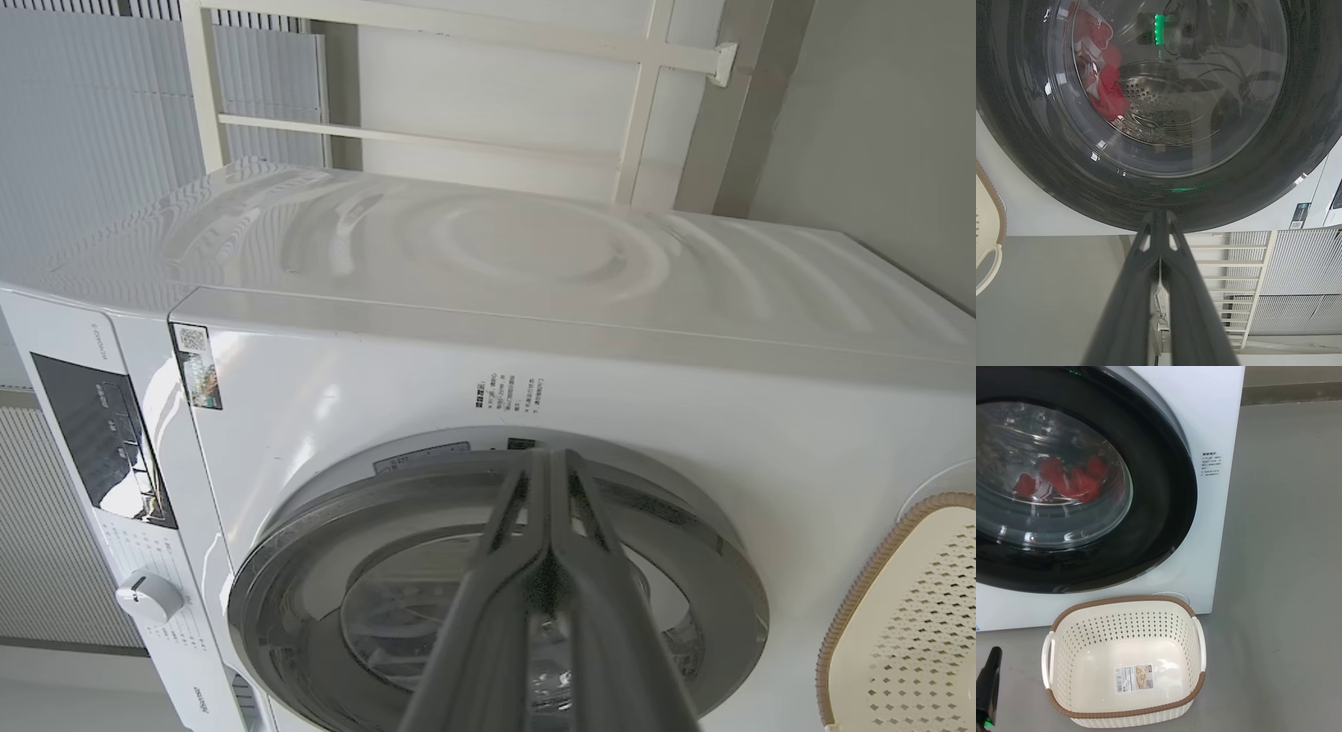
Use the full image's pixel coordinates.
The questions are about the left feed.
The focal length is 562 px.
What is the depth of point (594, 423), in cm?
41.8
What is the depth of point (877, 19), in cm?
74.4
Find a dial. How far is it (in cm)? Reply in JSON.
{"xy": [147, 597], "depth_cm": 52.3}
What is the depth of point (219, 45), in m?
1.052
